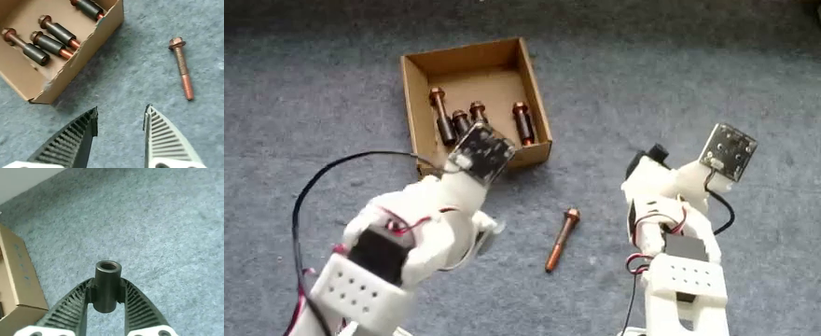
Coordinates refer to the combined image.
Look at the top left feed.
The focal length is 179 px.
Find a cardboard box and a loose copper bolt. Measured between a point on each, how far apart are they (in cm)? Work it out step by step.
Cardboard box: pixel (77, 62), depth ≈ 21.1 cm
Loose copper bolt: pixel (182, 68), depth ≈ 21.2 cm
Gap in the image plane ≈ 12.3 cm
Depth gap = 21.2 - 21.1 = 0.1 cm
Total distance = √(gap in the image plane² + depth gap²) = √(12.3² + 0.1²) = 12.3 cm
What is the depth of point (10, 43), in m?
0.255
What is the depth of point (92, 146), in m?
0.221
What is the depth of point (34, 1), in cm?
27.0
